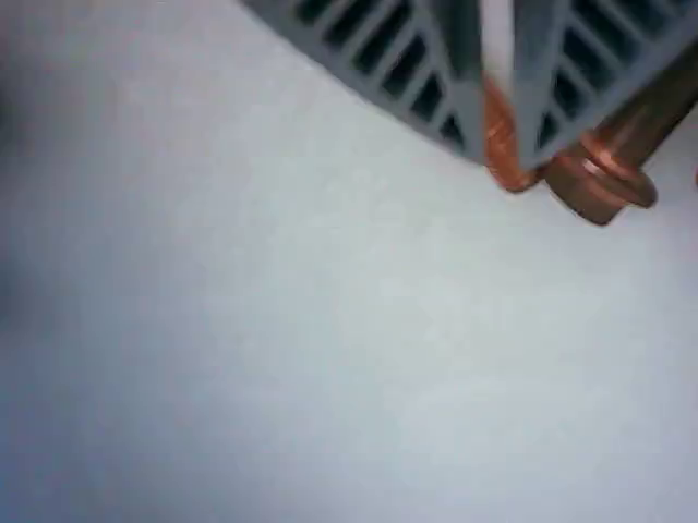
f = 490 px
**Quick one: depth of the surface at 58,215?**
~19.0 cm

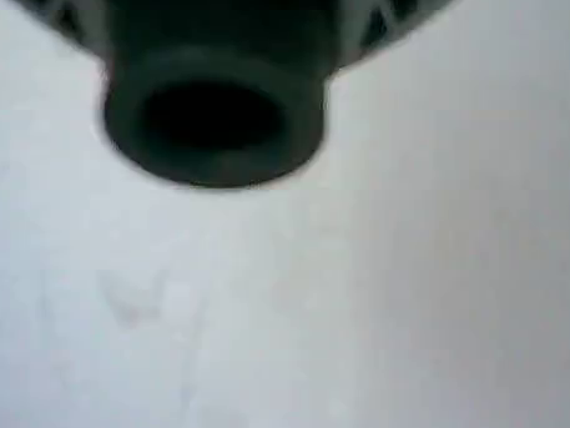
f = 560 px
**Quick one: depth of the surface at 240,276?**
~23.5 cm

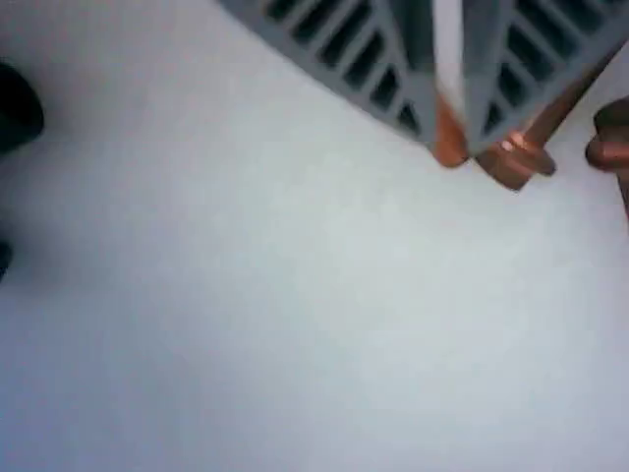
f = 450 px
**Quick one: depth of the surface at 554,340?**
~22.5 cm

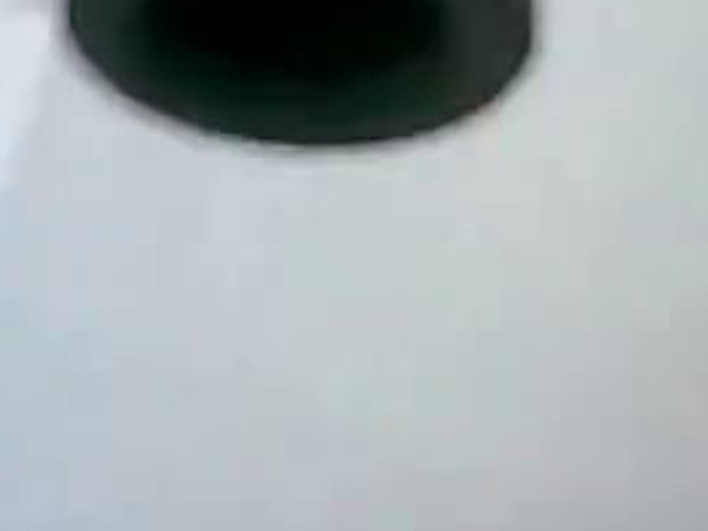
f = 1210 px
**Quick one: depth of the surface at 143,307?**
~24.0 cm

